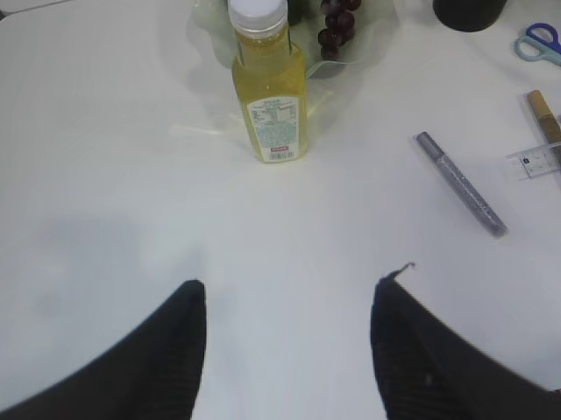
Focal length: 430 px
Operator: How far away from the viewer does point x=100, y=300 sit?
Robot: 42.4 cm
Operator: what is distance of the bottle located at x=268, y=83 to the camera
Robot: 33.5 cm
Operator: How far off is point x=232, y=306 from whoever took this picture?
Robot: 41.4 cm
Operator: How far off is point x=461, y=218 from the bottle located at x=268, y=83?
Robot: 23.9 cm
